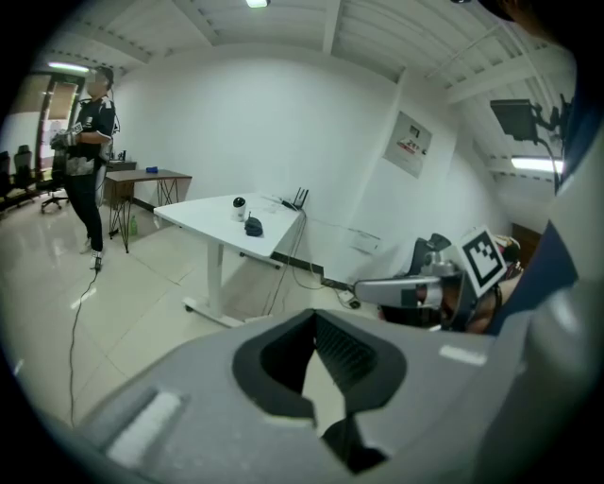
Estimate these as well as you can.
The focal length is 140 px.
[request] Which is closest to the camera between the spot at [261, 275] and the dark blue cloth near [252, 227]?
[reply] the dark blue cloth near [252, 227]
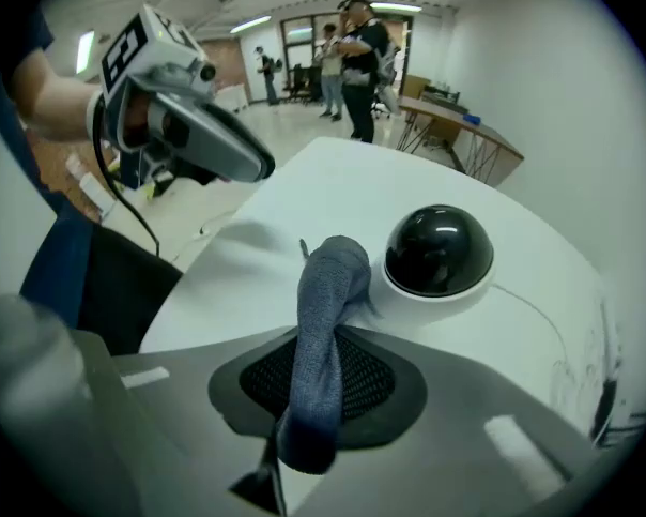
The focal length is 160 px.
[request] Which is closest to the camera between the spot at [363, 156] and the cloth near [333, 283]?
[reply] the cloth near [333, 283]
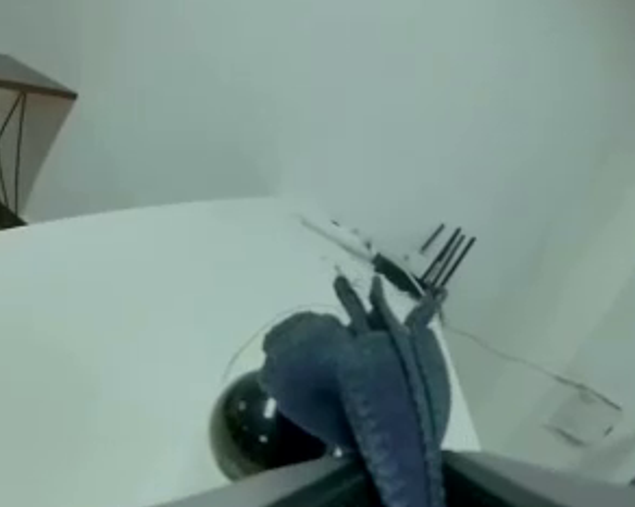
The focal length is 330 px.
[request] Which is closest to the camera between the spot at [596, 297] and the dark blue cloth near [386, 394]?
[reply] the dark blue cloth near [386, 394]
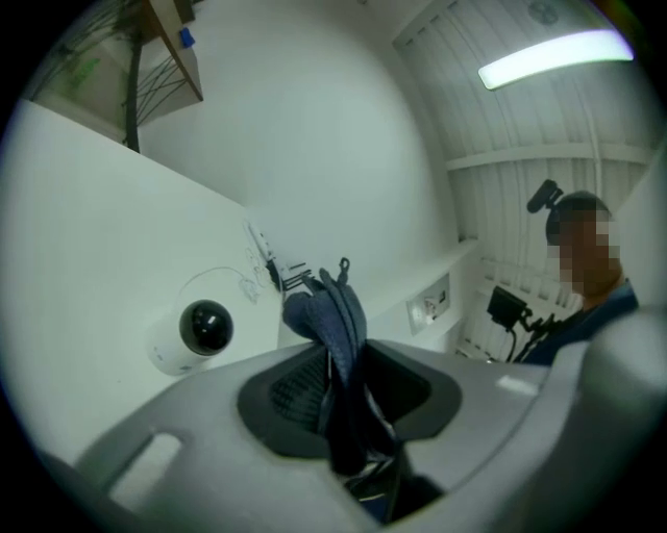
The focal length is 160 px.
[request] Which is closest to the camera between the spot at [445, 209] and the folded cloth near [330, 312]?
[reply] the folded cloth near [330, 312]
